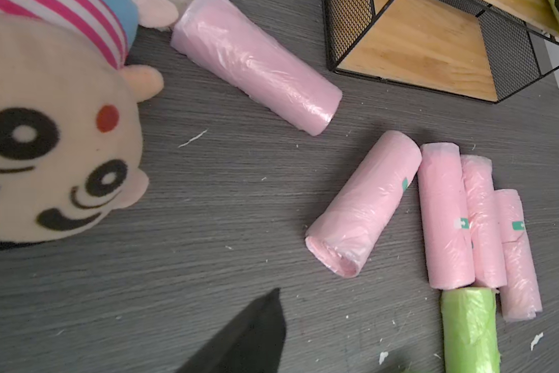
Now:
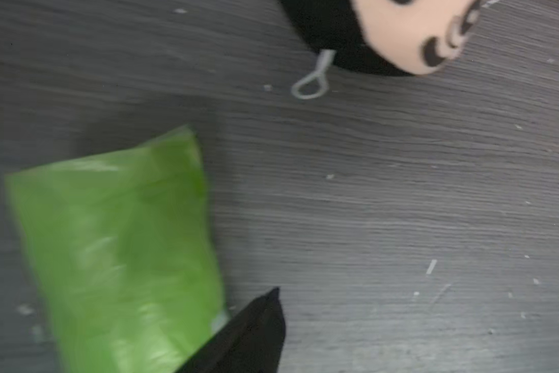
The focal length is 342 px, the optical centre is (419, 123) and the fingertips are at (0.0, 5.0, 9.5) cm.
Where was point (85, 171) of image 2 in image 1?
out of view
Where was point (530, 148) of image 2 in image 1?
[244, 264]
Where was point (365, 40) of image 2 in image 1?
out of view
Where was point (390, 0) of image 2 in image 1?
out of view
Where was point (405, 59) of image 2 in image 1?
[18, 234]
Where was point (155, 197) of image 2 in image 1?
out of view
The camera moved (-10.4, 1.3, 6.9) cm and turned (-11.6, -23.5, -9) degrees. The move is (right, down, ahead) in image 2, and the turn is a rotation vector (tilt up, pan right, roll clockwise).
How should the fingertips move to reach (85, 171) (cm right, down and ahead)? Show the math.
Same point in image 1: out of view, so can't triangulate
Depth ≈ 12.1 cm
Right of the camera = (x - centre x) · depth / focal length = (85 - 419) · 12.1 / 342 = -11.8 cm
Down from the camera = (y - centre y) · depth / focal length = (171 - 123) · 12.1 / 342 = 1.7 cm
From the fingertips = (right, down, depth) - fingertips = (-11.8, 1.7, 12.1) - (0.0, 5.0, 9.5) = (-11.8, -3.3, 2.6) cm
Would the fingertips close on that exact spot? no
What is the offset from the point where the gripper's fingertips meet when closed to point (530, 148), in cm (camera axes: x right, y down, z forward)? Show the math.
Same point in image 1: (244, 264)
Lens distortion: small
Without the rotation = (244, 264) rotated by (11.6, 23.5, 9) degrees = (390, 163)
Shift in x = 390 - 530 = -140 px
Pixels from centre = 390 - 419 = -29 px
Depth = (focal length · move right - pixels from centre · move ahead) / shift = (342 · (-10.4) - (-29) · 6.9) / (-140) = (-3556.8 - (-200.1)) / (-140) = -3356.7 / (-140) = 24.0 cm
Right of the camera ≈ 7.8 cm
Down from the camera ≈ 1.6 cm
From the fingertips = (right, down, depth) - fingertips = (7.8, 1.6, 24.0) - (0.0, 5.0, 9.5) = (7.8, -3.4, 14.5) cm
Would the fingertips close on that exact spot? no
